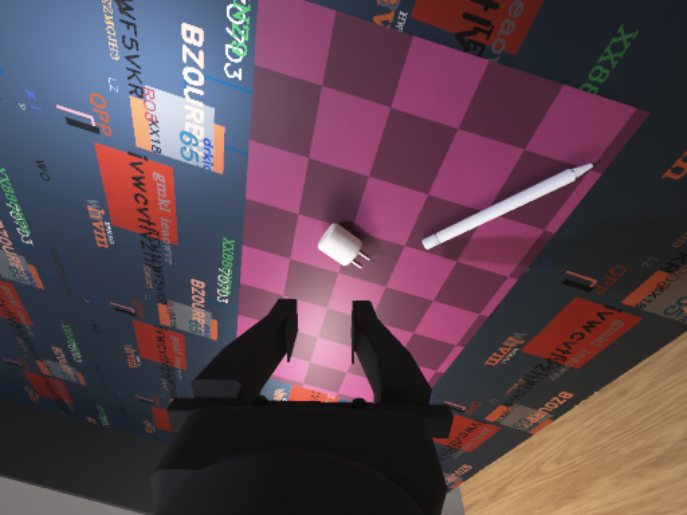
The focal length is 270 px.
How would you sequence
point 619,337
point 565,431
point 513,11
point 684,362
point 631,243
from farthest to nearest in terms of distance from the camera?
point 565,431, point 684,362, point 619,337, point 631,243, point 513,11

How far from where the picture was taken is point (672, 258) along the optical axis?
0.809 ft

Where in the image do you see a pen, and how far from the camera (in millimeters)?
(507,205), 228 millimeters

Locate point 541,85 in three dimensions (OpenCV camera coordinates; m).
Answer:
(0.141, -0.123, 0.192)

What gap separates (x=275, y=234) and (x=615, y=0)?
300 millimetres

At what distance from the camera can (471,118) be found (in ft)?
0.681

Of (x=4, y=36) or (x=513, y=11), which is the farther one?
(x=4, y=36)

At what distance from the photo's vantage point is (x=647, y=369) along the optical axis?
0.418 meters

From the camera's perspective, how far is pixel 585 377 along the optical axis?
340 millimetres

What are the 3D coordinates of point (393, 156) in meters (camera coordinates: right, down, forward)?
(0.043, -0.087, 0.229)

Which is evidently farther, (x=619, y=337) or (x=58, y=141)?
(x=619, y=337)

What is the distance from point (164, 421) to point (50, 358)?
0.774 feet

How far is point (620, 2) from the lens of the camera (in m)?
0.167

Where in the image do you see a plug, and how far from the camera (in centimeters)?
(341, 246), 25.1 centimeters

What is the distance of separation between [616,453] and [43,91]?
2.807ft

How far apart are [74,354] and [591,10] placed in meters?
0.765

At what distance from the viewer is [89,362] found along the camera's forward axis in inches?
18.68

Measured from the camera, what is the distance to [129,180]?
276 mm

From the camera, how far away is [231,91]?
0.221m
